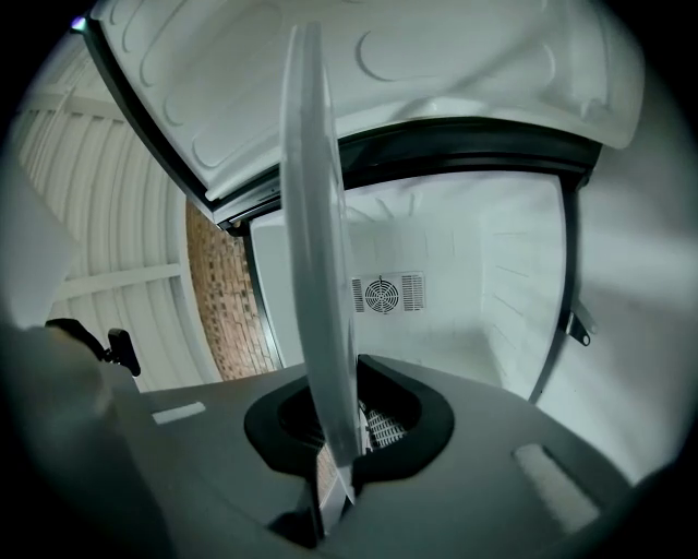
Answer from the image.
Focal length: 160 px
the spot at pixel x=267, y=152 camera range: 11 centimetres
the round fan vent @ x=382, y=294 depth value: 40 centimetres
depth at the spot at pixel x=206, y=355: 112 centimetres
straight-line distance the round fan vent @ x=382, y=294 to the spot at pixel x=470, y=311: 22 centimetres
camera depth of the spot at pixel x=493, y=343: 29 centimetres
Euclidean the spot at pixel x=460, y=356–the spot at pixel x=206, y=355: 182 centimetres
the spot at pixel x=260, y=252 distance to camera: 24 centimetres
